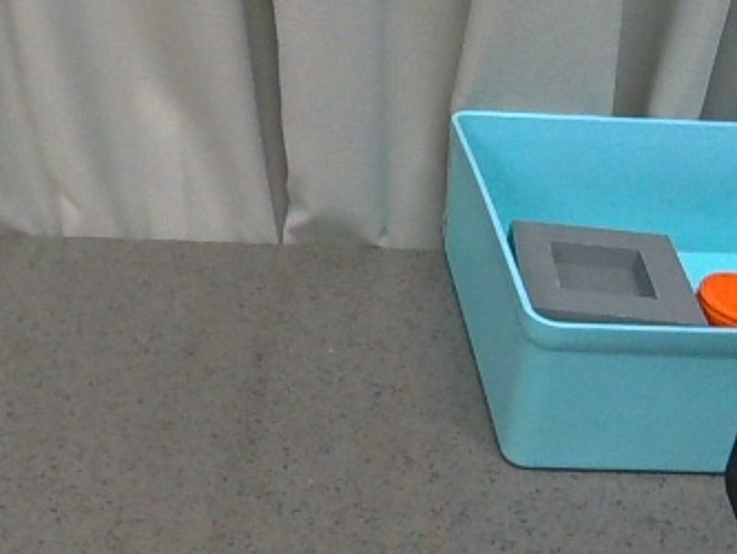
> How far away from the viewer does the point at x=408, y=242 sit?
672mm
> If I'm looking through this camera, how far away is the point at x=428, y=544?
432mm
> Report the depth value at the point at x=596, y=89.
617mm
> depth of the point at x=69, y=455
455mm
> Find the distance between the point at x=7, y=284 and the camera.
585mm
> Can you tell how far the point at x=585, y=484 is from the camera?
478mm
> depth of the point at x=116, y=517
424mm
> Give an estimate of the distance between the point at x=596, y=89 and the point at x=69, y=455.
414mm
